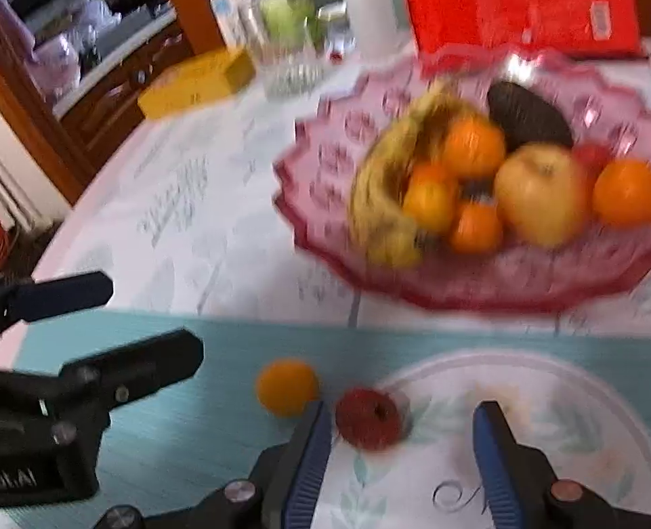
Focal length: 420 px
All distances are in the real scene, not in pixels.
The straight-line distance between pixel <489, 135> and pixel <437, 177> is 4.3 centimetres.
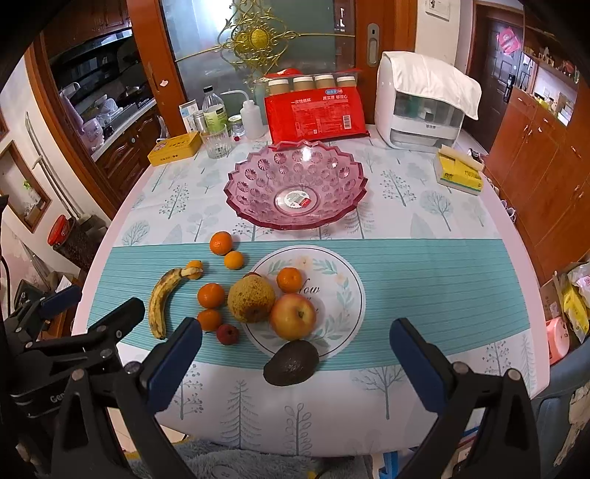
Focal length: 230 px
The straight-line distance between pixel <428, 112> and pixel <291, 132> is 39.3 centimetres.
